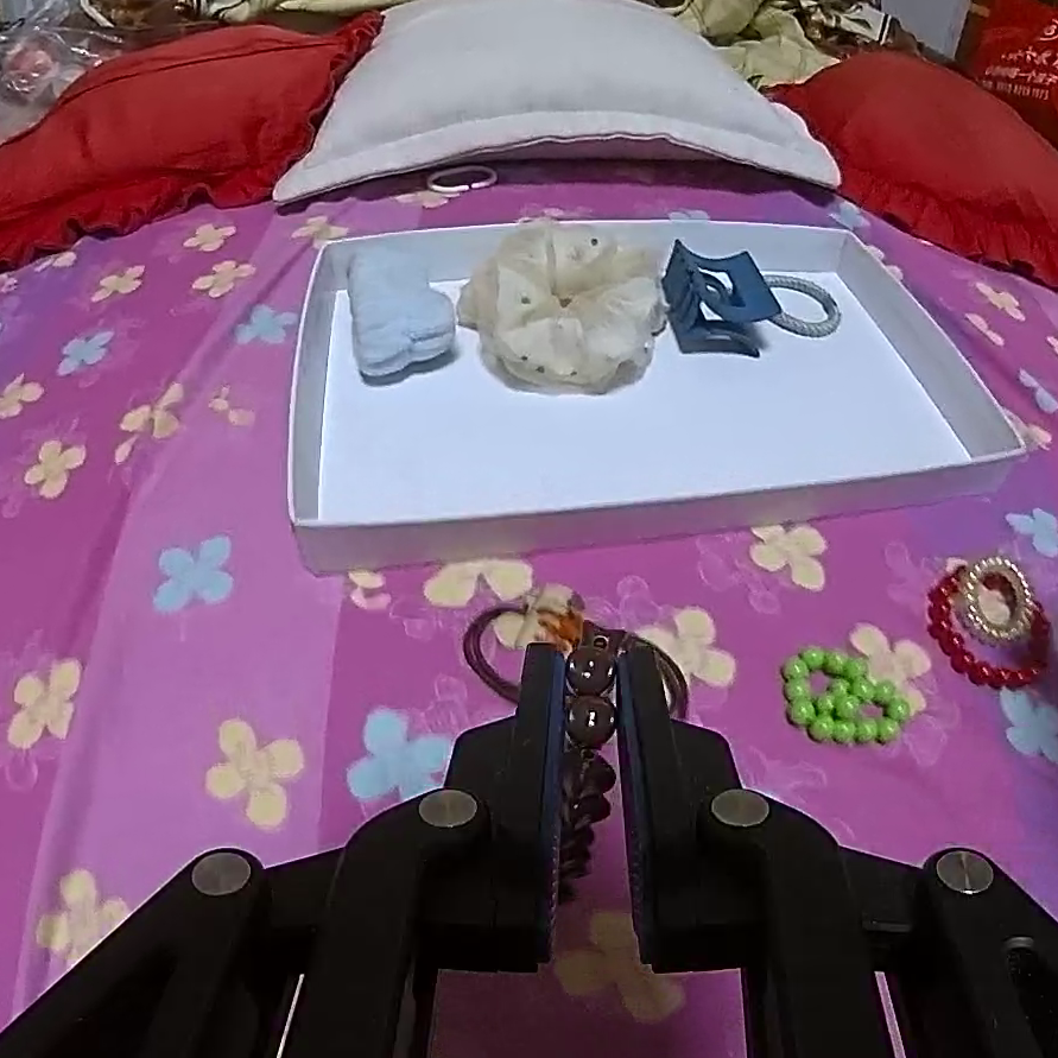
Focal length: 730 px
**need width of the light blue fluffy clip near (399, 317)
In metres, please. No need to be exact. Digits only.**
0.05

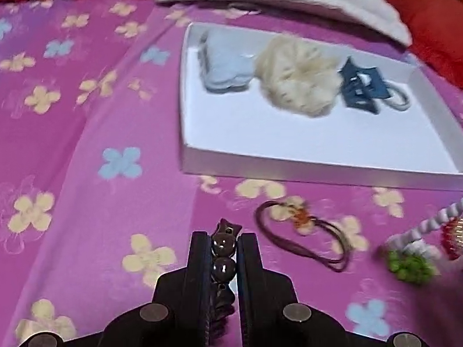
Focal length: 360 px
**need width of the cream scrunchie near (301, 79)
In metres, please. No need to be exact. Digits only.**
0.10

